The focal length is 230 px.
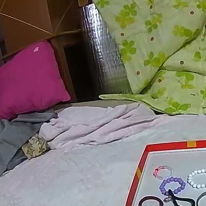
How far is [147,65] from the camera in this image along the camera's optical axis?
1098 mm

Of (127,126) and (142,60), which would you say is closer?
(127,126)

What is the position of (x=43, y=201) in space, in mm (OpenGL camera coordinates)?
(-170, -252, -549)

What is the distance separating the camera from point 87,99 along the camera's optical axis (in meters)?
1.354

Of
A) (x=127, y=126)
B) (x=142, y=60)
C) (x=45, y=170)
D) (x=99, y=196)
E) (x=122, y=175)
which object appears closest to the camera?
(x=99, y=196)

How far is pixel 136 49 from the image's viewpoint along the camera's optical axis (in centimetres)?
114.0

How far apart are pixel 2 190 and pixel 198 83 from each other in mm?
913

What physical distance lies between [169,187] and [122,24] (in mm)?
936

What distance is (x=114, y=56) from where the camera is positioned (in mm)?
1291

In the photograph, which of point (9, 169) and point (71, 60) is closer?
point (9, 169)

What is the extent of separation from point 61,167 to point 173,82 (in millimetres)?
651

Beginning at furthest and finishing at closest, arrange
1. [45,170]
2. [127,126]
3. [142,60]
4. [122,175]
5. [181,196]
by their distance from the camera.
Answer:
[142,60] > [127,126] > [45,170] > [122,175] > [181,196]

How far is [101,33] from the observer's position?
4.221ft

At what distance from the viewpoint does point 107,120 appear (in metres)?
0.849

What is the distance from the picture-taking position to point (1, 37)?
14.867ft

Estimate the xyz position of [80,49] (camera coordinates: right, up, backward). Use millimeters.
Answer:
(-143, 325, -1346)

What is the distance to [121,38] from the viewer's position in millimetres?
1178

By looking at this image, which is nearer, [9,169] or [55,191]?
[55,191]

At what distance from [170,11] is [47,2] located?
0.633 metres

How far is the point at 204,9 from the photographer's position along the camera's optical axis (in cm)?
95.6

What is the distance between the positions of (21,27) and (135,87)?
2.491ft

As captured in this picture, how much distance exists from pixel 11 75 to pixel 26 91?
0.148m

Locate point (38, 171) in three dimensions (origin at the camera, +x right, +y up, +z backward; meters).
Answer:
(-0.230, -0.222, -0.724)
